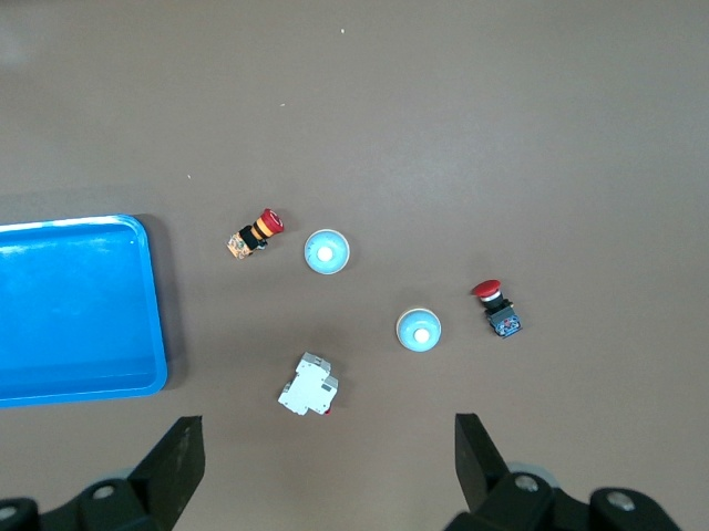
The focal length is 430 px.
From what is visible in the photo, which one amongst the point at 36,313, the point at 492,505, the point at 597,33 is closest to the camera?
the point at 492,505

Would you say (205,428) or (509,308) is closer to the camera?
(509,308)

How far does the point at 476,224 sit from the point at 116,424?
0.620 m

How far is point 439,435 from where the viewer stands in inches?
25.42

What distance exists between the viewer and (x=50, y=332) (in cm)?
63.7

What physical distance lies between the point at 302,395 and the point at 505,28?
575mm

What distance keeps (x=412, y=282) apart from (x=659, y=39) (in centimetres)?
46.4

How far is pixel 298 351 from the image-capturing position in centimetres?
63.4

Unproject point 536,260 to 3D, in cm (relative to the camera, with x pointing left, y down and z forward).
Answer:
(-25.6, -1.0, 60.9)

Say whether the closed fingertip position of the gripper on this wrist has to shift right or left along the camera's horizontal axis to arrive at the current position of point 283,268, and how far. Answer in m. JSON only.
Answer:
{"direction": "left", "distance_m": 0.096}

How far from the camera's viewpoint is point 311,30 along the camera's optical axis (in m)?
0.576

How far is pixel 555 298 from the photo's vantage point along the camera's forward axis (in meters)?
0.615

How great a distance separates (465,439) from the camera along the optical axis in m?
0.133

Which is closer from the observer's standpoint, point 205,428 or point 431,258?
point 431,258

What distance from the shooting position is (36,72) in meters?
0.591

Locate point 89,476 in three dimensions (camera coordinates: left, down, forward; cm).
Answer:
(42.0, 32.8, 66.5)

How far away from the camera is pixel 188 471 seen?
137mm

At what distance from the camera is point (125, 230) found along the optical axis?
61.3cm

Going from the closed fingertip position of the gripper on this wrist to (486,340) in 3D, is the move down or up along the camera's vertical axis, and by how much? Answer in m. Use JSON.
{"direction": "down", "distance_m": 0.047}

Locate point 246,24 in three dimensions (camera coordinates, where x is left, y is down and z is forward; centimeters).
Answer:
(15.0, -32.9, 57.7)

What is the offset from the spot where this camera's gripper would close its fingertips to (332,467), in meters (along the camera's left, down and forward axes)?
(0.026, 0.248, 0.492)

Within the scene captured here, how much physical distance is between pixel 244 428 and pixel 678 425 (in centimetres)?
65.2

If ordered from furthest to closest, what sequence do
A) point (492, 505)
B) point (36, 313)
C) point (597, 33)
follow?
point (36, 313)
point (597, 33)
point (492, 505)

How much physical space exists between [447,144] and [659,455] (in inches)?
22.25

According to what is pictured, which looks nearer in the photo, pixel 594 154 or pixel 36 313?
pixel 594 154

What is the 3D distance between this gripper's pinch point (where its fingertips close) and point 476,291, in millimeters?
468

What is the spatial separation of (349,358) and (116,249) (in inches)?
14.76
